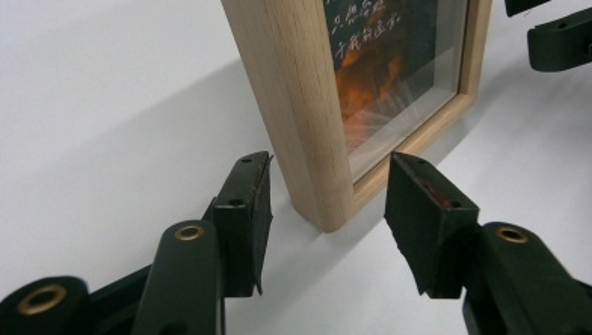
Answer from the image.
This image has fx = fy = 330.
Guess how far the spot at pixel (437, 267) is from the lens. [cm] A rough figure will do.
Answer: around 7 centimeters
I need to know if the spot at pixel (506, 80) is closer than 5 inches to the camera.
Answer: no
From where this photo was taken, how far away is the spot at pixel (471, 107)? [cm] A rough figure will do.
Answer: around 21 centimeters
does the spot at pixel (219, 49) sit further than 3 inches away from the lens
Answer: yes
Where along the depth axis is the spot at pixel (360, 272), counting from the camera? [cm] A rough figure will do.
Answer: around 15 centimeters
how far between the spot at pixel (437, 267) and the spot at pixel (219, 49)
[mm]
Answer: around 186 millimeters
